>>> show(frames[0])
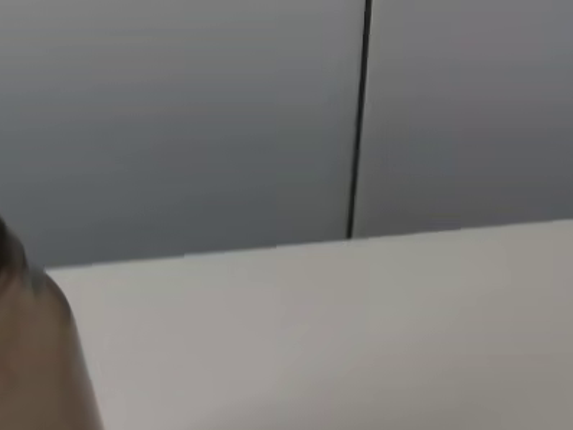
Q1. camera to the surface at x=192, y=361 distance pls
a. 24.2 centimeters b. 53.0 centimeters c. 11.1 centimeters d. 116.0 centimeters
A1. b

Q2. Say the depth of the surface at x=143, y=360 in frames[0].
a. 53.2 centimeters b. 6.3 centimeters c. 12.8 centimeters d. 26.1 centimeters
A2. a

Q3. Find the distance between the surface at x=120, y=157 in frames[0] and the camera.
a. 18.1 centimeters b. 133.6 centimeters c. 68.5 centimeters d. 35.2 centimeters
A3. c

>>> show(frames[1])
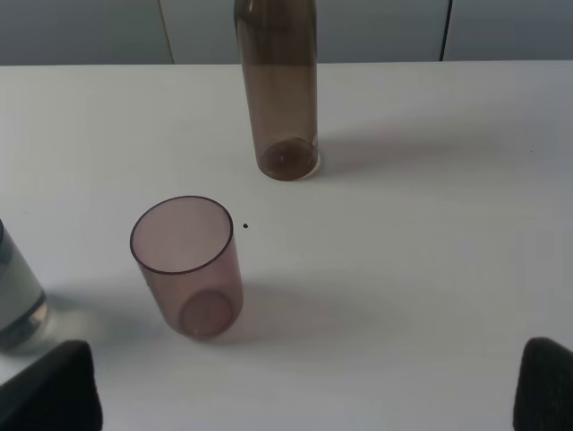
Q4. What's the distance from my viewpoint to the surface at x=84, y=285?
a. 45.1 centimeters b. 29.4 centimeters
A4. a

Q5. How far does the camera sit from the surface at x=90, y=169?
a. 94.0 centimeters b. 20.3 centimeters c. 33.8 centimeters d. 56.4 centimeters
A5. d

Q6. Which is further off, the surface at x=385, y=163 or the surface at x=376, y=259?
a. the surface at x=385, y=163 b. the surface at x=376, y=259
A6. a

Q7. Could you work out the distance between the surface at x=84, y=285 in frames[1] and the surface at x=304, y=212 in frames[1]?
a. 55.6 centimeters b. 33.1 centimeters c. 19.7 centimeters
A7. c

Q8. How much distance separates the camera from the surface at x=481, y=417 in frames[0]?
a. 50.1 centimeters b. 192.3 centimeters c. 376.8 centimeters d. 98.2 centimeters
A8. a

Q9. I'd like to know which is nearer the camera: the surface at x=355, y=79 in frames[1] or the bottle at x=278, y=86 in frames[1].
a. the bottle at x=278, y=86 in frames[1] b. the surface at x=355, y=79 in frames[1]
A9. a

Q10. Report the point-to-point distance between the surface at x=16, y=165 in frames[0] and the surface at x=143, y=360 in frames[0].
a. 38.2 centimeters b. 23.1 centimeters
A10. b

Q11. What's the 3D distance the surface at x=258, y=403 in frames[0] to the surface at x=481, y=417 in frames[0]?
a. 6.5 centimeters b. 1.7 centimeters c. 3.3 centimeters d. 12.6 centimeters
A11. d

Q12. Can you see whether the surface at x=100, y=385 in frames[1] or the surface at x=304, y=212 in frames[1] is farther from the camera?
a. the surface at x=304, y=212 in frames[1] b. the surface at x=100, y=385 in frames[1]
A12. a

